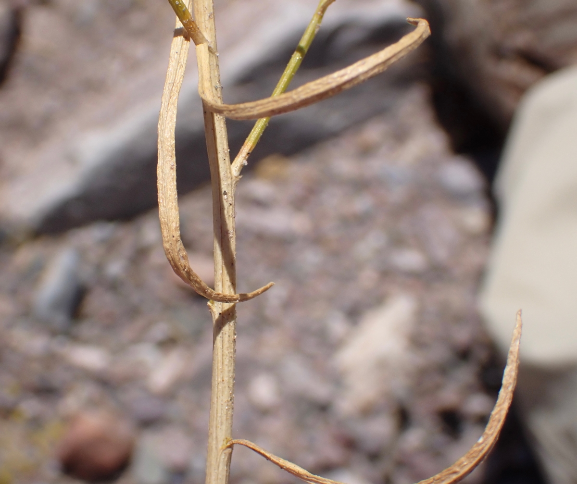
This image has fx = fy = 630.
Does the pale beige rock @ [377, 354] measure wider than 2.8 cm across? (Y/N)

N.

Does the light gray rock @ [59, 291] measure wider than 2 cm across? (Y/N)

N.

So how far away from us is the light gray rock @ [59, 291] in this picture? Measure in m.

0.134

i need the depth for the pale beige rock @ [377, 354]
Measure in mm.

133

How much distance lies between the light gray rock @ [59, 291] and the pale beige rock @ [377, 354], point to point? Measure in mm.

68

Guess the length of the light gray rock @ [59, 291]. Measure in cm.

1.7

